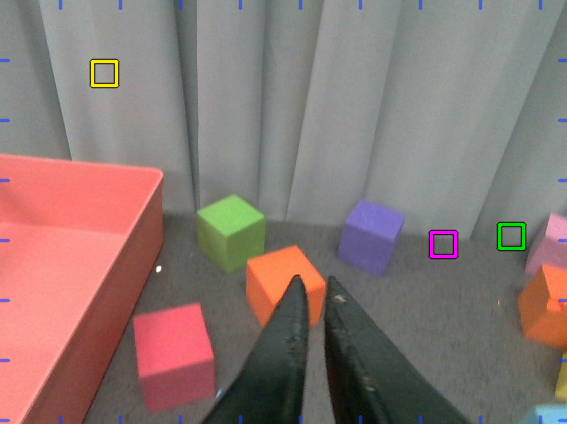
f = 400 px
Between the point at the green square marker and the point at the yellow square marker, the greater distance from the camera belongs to the point at the green square marker.
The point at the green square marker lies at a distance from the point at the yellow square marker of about 58.5cm.
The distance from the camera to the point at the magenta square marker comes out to 56.3cm.
